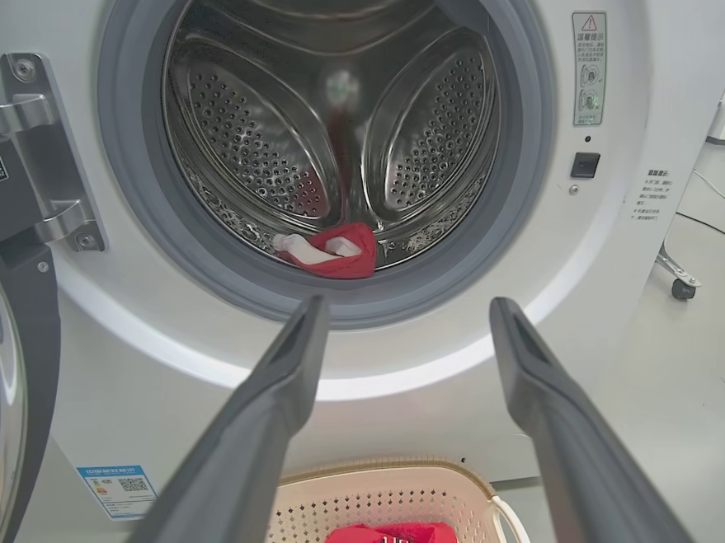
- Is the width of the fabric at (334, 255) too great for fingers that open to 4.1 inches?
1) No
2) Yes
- 1
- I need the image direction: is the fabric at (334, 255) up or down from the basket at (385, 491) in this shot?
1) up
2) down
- 1
